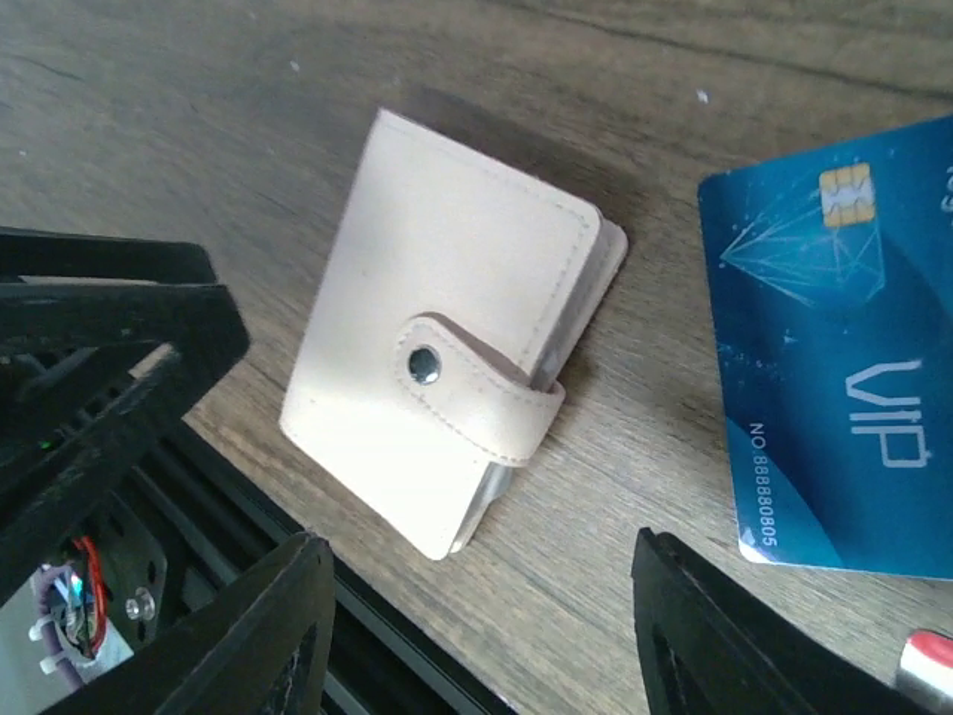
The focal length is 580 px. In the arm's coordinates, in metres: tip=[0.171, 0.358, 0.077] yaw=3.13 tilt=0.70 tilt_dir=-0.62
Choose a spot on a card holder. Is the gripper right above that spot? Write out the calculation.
Card holder: at (468, 276)
Where the gripper would land: (618, 485)
Error right in the image ≈ -0.032 m
Error up in the image ≈ 0.052 m
Image right, in the arm's axes = (cos(yaw), sin(yaw)) = (cos(3.13), sin(3.13)) = (-1.000, 0.012)
Image up, in the arm's axes = (-sin(yaw), cos(yaw)) = (-0.012, -1.000)
Move = error right × image right + error up × image up = -0.032 × (-1.000, 0.012) + 0.052 × (-0.012, -1.000) = (0.031, -0.052) m
Target = tip + move = (0.171, 0.358) + (0.031, -0.052) = (0.202, 0.306) m
Length of the move = √(0.031² + (-0.052)²) = 0.061 m
Lined up (within 0.02 m)? 0.061 ≥ 0.02, so no
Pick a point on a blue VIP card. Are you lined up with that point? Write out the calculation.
Blue VIP card: at (828, 242)
Where the gripper would land: (618, 485)
Error right in the image ≈ 0.043 m
Error up in the image ≈ 0.057 m
Image right, in the arm's axes = (cos(yaw), sin(yaw)) = (cos(3.13), sin(3.13)) = (-1.000, 0.012)
Image up, in the arm's axes = (-sin(yaw), cos(yaw)) = (-0.012, -1.000)
Move = error right × image right + error up × image up = 0.043 × (-1.000, 0.012) + 0.057 × (-0.012, -1.000) = (-0.044, -0.056) m
Target = tip + move = (0.171, 0.358) + (-0.044, -0.056) = (0.127, 0.302) m
Length of the move = √((-0.044)² + (-0.056)²) = 0.071 m
Lined up (within 0.02 m)? 0.071 ≥ 0.02, so no
